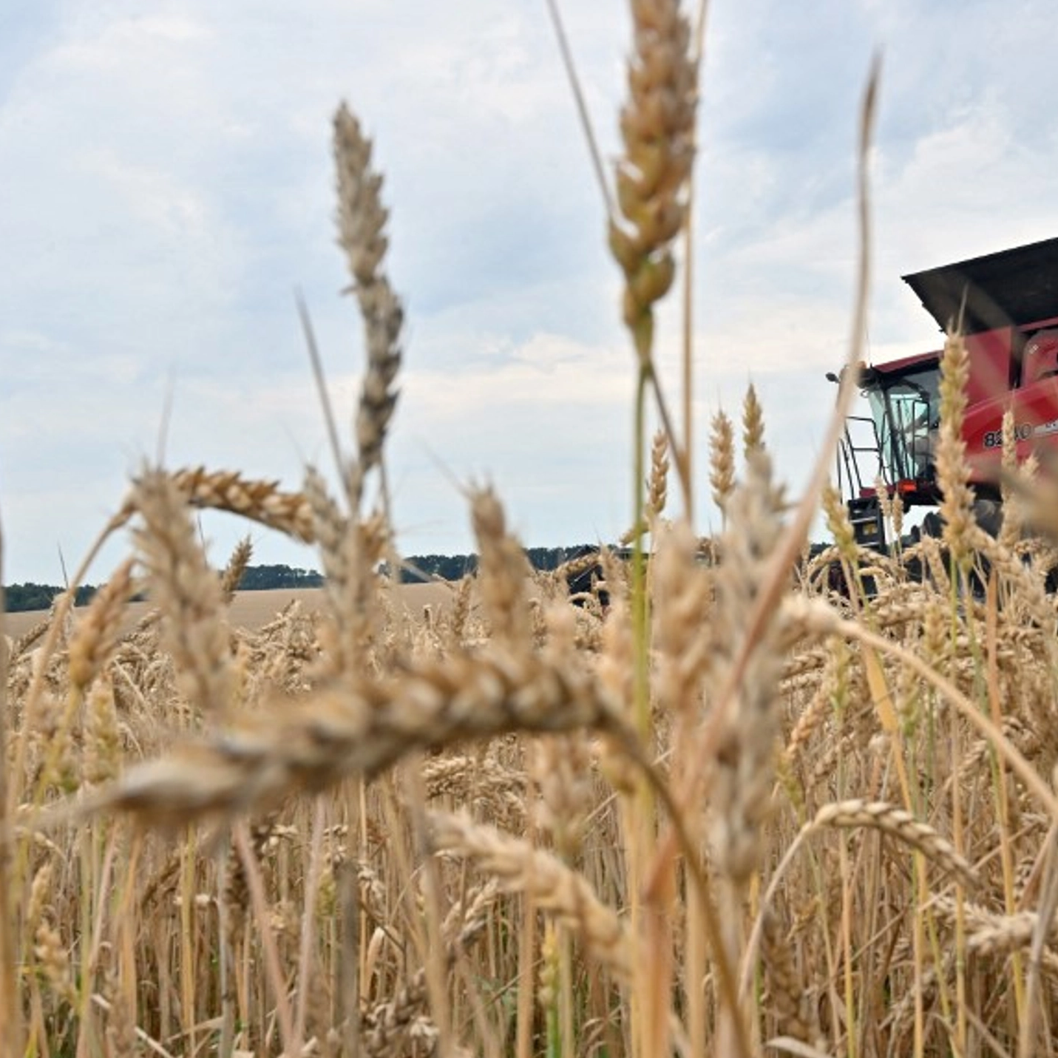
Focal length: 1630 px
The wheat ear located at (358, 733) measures 0.015 m across.
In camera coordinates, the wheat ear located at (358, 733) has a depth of 0.248 m.
